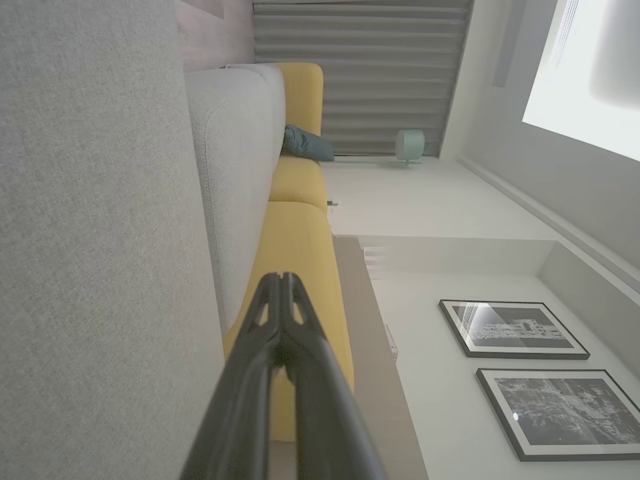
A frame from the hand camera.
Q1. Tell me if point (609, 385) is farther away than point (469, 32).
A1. No

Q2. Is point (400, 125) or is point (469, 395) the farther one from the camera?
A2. Point (400, 125)

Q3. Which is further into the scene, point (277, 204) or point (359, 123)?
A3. Point (359, 123)

